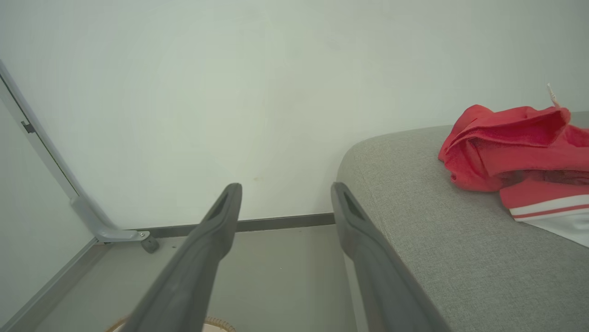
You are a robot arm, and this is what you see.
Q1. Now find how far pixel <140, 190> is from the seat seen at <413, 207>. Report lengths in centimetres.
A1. Best guess: 82.2cm.

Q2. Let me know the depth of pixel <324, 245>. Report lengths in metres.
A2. The depth is 0.717m.

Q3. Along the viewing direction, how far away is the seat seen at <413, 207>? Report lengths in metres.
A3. The seat seen at <413, 207> sits about 0.307m away.

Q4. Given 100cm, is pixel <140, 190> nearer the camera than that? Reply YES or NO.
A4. YES

